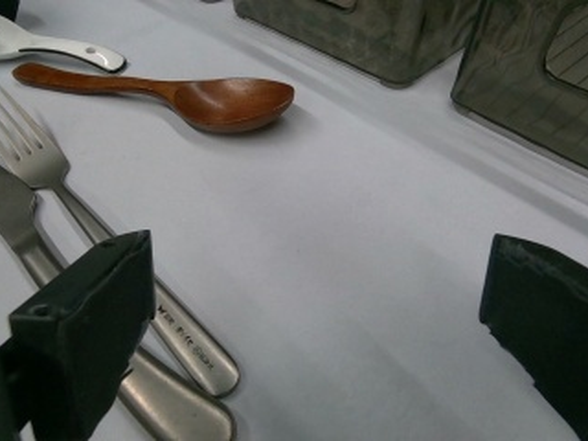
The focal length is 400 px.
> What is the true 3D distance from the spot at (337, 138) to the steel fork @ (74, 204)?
~123 millimeters.
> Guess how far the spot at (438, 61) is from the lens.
~224 millimeters.
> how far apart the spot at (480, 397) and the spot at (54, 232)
~168 millimeters.
